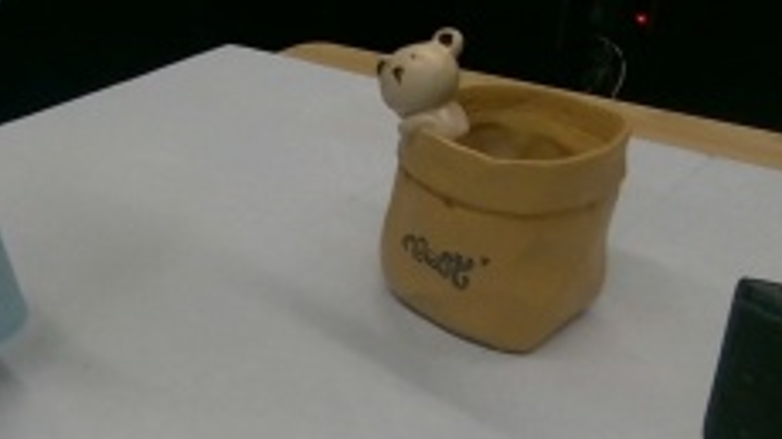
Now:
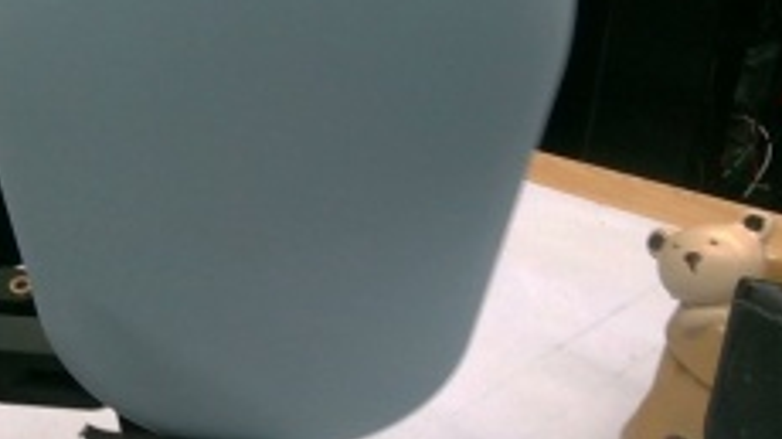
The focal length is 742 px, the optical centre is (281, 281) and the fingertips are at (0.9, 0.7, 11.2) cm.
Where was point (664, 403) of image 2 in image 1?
[399, 209]
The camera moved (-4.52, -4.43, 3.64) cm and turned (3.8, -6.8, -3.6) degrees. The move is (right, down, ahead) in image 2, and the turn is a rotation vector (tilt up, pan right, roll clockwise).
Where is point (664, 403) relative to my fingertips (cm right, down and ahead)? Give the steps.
Same point in image 1: (399, 209)
Lens distortion: small
Without the rotation = (399, 209) rotated by (-3.8, 6.8, 3.6) degrees = (494, 268)
Shift in x = 494 - 664 = -170 px
Pixels from centre = 494 - 281 = 213 px
Depth = (focal length * move right - pixels from centre * move ahead) / shift = (742 * (-4.52) - 213 * 3.64) / (-170) = (-3353.84 - 775.32) / (-170) = -4129.16 / (-170) = 24.3 cm
Right of the camera = (x - centre x) * depth / focal length = (664 - 281) * 24.3 / 742 = 12.5 cm
Down from the camera = (y - centre y) * depth / focal length = (403 - 281) * 24.3 / 742 = 4.0 cm
Offset = (right, down, depth) - fingertips = (12.5, 4.0, 24.3) - (0.9, 0.7, 11.2) = (11.6, 3.3, 13.1) cm
Would the fingertips close on that exact spot? no
